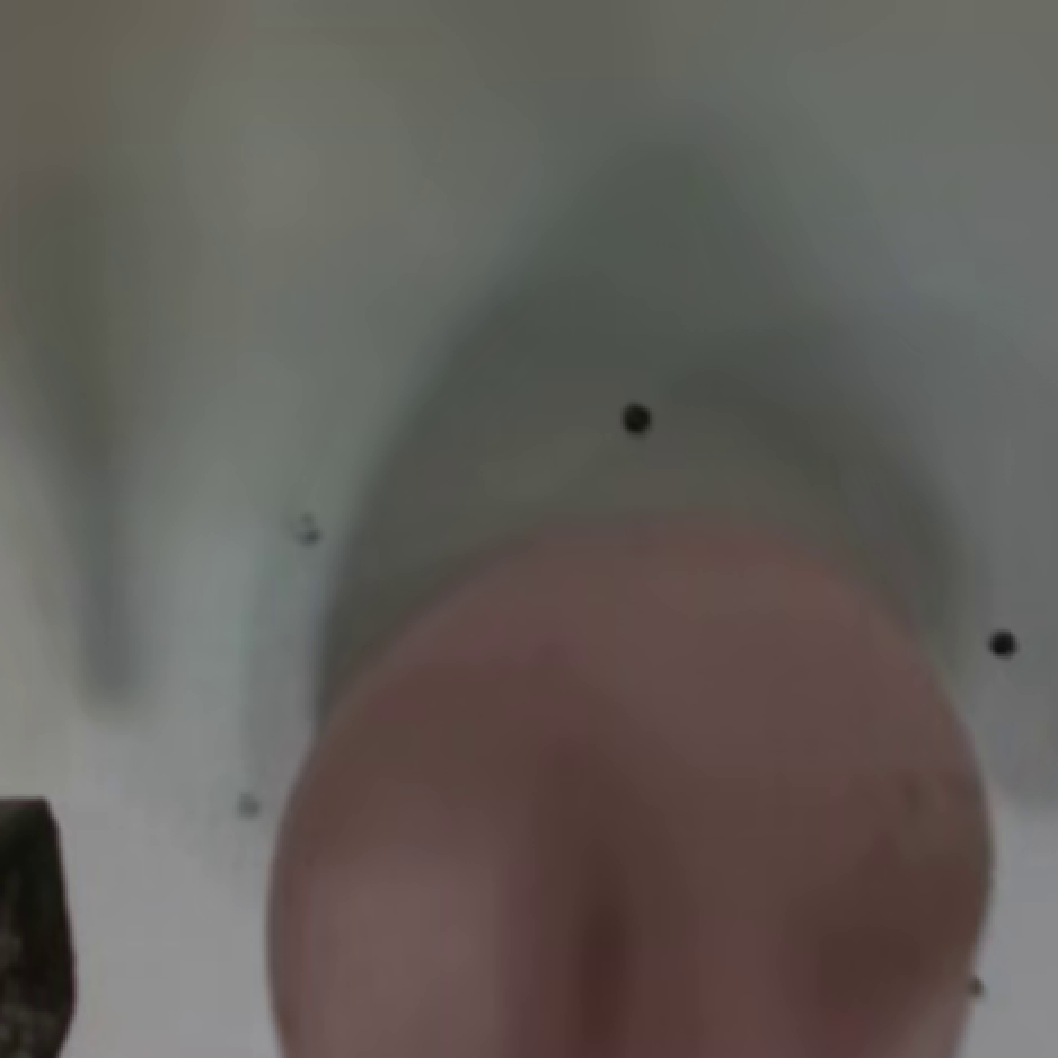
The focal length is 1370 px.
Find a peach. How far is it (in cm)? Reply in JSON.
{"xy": [635, 815], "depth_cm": 11.5}
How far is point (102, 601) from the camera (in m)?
0.140
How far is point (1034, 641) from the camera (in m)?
0.139
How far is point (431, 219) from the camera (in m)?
0.127
